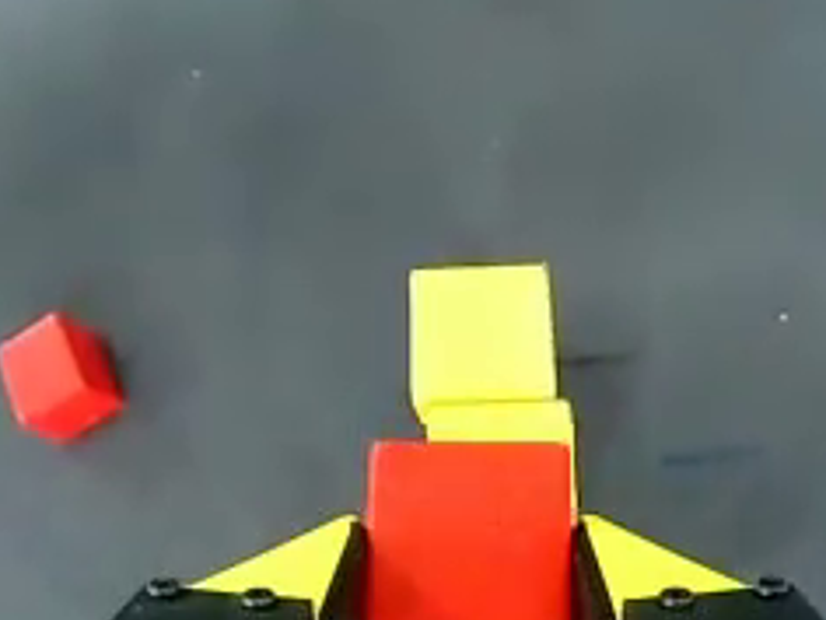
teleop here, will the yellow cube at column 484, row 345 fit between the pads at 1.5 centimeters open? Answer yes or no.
No
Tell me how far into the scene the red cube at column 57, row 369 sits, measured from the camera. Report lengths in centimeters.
21.4 centimeters
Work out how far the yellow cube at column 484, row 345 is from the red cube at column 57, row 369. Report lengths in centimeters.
15.6 centimeters
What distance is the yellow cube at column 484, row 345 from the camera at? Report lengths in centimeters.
15.6 centimeters
